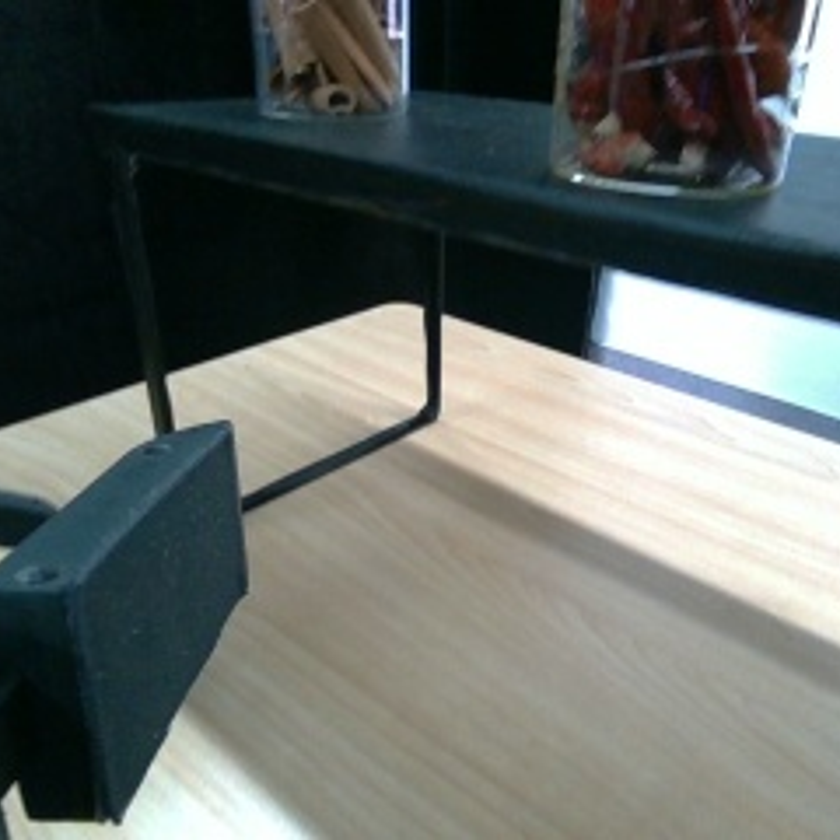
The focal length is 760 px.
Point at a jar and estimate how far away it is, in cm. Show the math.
Position in the image: (680, 71)
Opposite edges: (554, 98), (796, 98)
Span in the image = 796 - 554 = 242 px
True span ≈ 6.1 cm
Depth = focal length · true span / span in the image = 760 · 6.1 / 242 = 19.2 cm
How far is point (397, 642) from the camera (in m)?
0.349
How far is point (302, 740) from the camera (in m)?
0.298
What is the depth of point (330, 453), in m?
0.499
